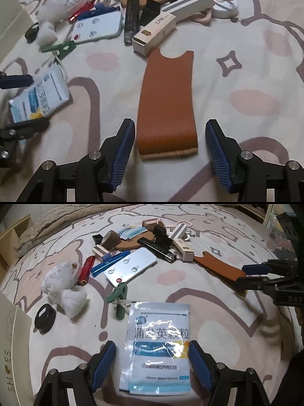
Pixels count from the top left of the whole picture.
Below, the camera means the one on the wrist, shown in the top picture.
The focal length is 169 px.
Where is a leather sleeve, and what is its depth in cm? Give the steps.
Position in the image: (166, 105)
Endpoints: (138, 104), (192, 101)
Apparent span = √((192 − 138)² + (104 − 101)²) = 54 px
True span ≈ 4.4 cm
Distance = focal length × true span / apparent span = 169 × 4.4 / 54 = 13.8 cm
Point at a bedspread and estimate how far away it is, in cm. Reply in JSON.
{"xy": [292, 35], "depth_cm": 18.6}
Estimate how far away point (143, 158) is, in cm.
12.5
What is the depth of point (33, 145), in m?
0.14
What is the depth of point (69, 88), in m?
0.17
